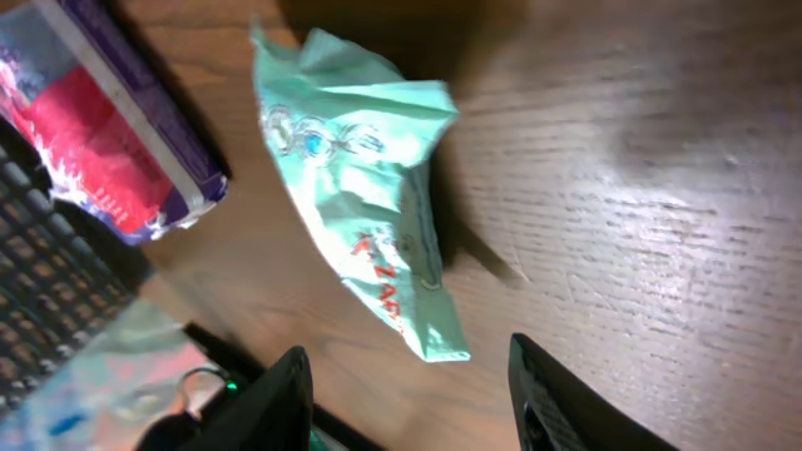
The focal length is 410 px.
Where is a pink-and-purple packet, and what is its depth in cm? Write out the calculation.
Location: (88, 104)
Edges: (42, 158), (155, 78)
Span in pixels = √((155 - 42)² + (158 - 78)²) = 138 px
Actual span ≈ 6.9 cm
Depth = focal length × actual span / span in pixels = 410 × 6.9 / 138 = 20.5 cm
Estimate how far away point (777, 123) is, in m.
0.078
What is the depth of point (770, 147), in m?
0.080
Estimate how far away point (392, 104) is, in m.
0.098
